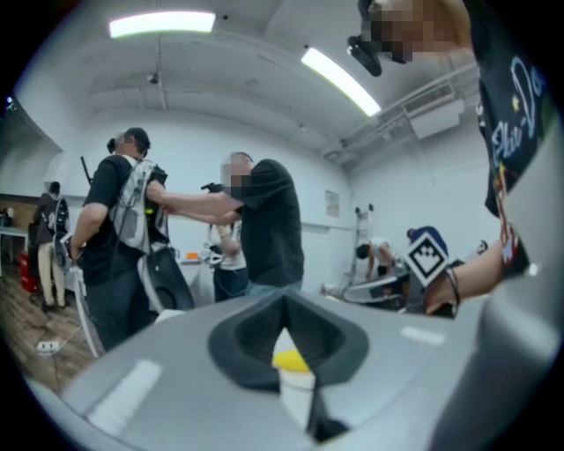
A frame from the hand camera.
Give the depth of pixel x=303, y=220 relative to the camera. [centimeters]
I'd estimate 236.2 cm.
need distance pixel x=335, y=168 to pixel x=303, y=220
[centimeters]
About 174.9 cm apart.
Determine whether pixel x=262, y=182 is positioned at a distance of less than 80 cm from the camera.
yes
